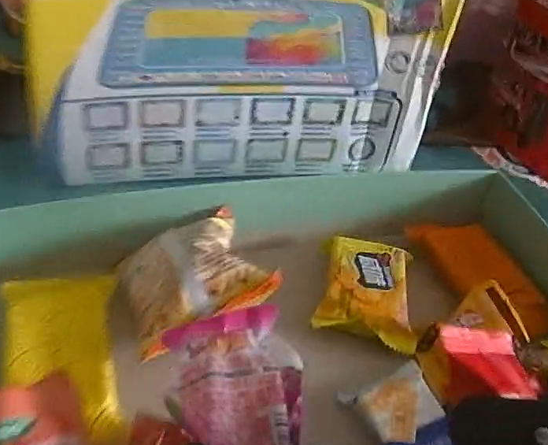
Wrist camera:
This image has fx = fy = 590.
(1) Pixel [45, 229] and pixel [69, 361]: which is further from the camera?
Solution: pixel [45, 229]
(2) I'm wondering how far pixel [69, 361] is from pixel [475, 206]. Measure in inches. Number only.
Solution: 12.6
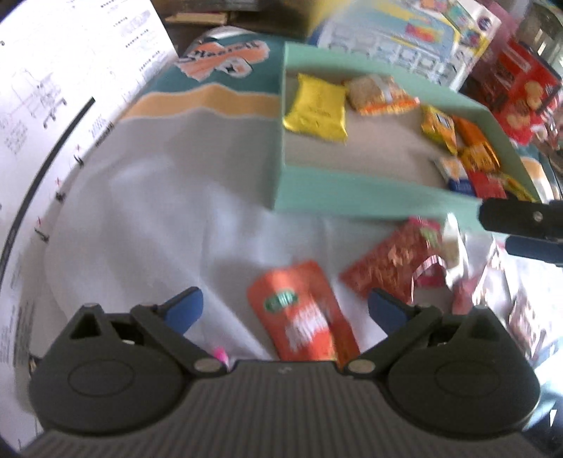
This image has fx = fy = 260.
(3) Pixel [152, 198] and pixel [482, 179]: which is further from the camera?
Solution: pixel [482, 179]
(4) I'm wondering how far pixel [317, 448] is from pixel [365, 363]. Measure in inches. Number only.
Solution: 1.2
